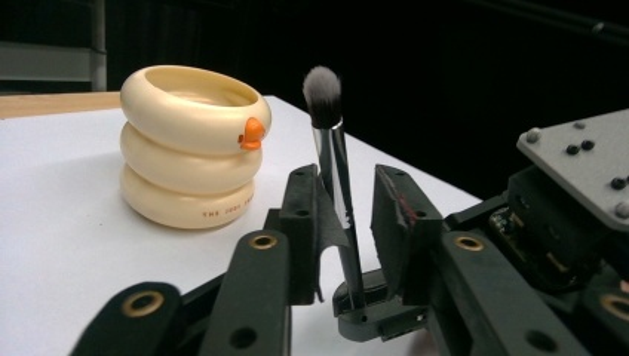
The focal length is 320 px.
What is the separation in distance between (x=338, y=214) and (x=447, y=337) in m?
0.044

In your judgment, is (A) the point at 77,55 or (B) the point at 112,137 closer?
(B) the point at 112,137

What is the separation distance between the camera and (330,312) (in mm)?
217

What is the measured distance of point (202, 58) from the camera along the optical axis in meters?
1.312

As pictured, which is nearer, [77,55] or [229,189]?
[229,189]

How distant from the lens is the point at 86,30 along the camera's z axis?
1367 mm

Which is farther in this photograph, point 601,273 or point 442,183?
point 442,183

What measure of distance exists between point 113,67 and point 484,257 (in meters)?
1.791

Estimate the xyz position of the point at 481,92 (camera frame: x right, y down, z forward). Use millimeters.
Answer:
(378, -191, 718)

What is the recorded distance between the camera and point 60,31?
131.2 centimetres

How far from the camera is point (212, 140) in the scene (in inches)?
7.86

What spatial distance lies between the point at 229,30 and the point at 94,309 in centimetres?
118.3

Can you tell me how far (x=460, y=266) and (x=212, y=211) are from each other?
19.7 centimetres

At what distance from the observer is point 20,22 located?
4.024ft

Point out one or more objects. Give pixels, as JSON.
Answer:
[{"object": "brush", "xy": [331, 156]}]

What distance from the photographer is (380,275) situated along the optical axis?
163 mm

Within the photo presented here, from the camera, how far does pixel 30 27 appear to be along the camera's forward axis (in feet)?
4.102

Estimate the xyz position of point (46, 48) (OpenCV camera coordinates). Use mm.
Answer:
(-1095, -532, 1310)
